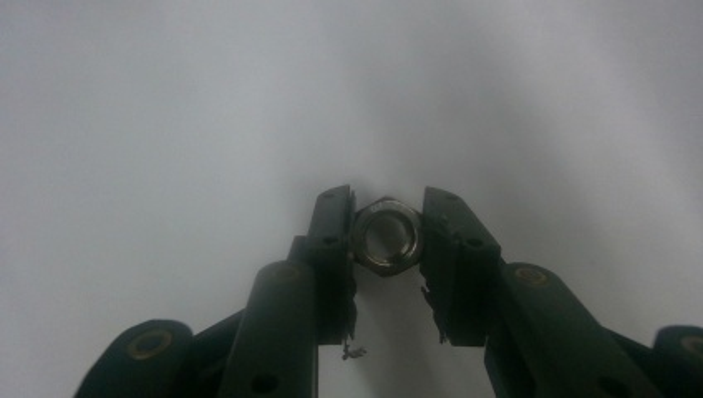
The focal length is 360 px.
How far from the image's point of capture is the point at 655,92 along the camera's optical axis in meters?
0.123

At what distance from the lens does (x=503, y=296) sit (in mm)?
69

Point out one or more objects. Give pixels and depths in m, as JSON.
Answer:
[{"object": "small metal hex nut", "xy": [385, 232], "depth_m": 0.094}]

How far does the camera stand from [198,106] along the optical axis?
0.407ft

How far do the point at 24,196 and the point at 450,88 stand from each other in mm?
151

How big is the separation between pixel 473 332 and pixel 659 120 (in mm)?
106

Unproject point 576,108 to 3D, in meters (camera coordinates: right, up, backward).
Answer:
(0.077, 0.031, -0.123)

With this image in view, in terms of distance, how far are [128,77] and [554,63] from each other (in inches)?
5.84

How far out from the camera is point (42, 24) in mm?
126

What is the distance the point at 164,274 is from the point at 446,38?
0.413 feet

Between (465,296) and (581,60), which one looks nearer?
(465,296)

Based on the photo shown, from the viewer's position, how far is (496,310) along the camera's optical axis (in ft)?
0.236

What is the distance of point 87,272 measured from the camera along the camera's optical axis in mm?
122

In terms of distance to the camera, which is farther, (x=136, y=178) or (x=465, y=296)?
(x=136, y=178)

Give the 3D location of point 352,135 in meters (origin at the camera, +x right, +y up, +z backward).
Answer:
(0.001, 0.022, -0.123)

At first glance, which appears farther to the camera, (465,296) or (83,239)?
(83,239)

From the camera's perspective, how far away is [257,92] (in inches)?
4.89

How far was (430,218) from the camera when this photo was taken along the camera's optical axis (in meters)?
0.091
